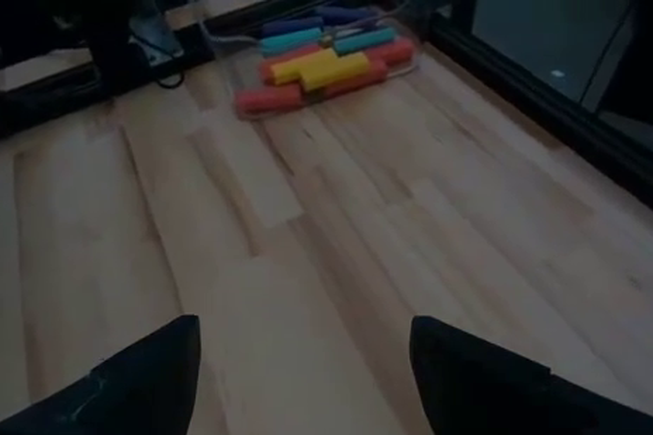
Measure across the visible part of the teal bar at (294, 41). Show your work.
Real span ≈ 7.3 cm
Opposite edges: (261, 49), (320, 35)
Apparent span = √((320 - 261)² + (49 - 35)²) = 61 px
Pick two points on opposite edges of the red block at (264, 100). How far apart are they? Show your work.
Real span ≈ 7.7 cm
Opposite edges: (235, 104), (302, 95)
Apparent span = √((302 - 235)² + (104 - 95)²) = 68 px
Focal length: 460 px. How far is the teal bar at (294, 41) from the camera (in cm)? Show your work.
Distance from the camera = focal length · real span / apparent span = 460 · 7.3 / 61 = 55.0 cm
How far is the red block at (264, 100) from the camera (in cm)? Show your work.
Distance from the camera = focal length · real span / apparent span = 460 · 7.7 / 68 = 52.1 cm
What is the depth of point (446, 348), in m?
0.089
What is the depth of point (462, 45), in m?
0.531
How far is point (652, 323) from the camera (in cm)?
32.3
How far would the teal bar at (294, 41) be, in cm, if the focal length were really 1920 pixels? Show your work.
Distance from the camera = focal length · real span / apparent span = 1920 · 7.3 / 61 = 229.8 cm
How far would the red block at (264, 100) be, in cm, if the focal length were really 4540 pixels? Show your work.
Distance from the camera = focal length · real span / apparent span = 4540 · 7.7 / 68 = 514.1 cm
